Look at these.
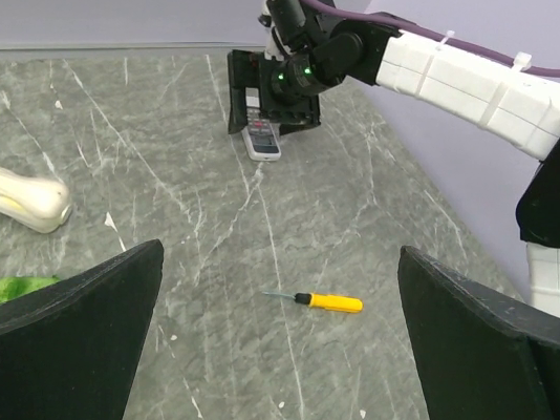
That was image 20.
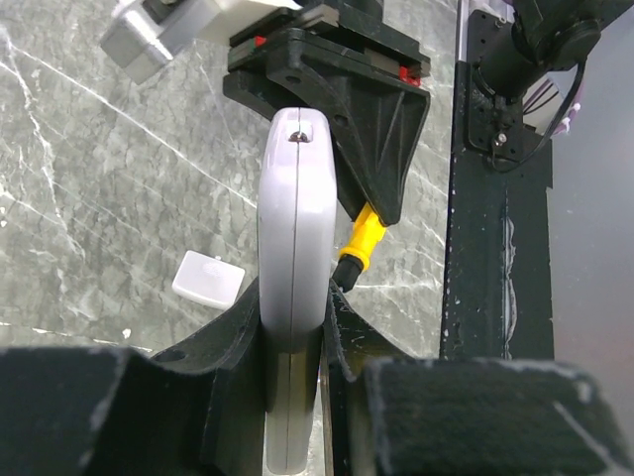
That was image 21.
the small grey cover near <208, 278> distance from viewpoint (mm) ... 303
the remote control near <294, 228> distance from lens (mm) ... 78
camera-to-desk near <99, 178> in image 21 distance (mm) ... 308
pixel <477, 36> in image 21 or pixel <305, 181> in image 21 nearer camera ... pixel <305, 181> in image 21
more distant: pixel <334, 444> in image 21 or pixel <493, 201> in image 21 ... pixel <493, 201> in image 21
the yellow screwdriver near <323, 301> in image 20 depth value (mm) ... 543
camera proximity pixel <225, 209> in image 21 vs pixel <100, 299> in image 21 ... pixel <100, 299> in image 21
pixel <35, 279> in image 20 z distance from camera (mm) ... 284
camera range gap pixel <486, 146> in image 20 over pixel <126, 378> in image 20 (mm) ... 632
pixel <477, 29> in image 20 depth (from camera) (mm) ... 714
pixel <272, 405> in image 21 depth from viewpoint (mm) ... 112
